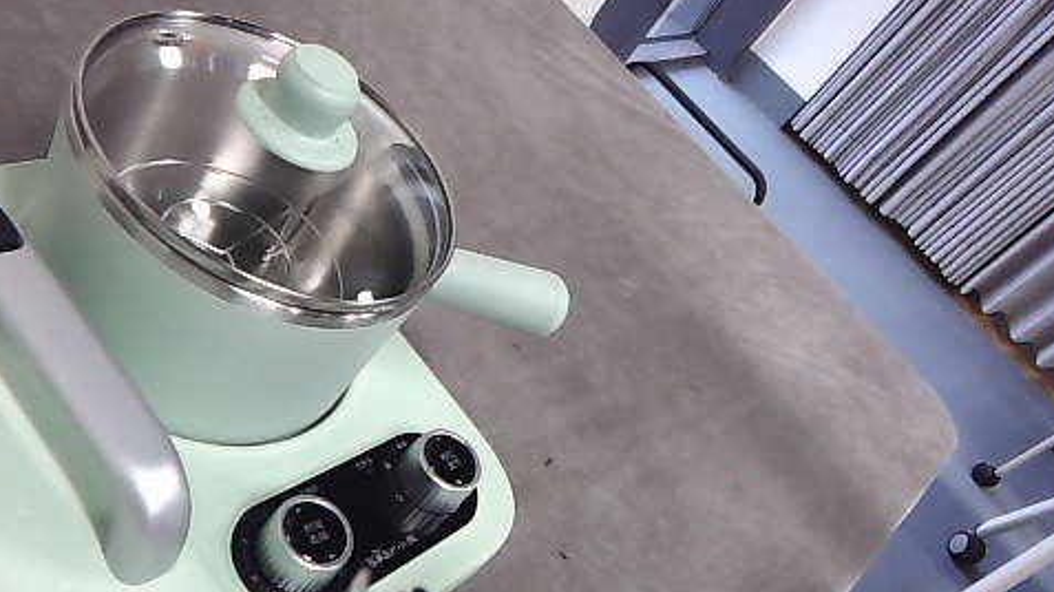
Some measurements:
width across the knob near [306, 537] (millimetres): 33
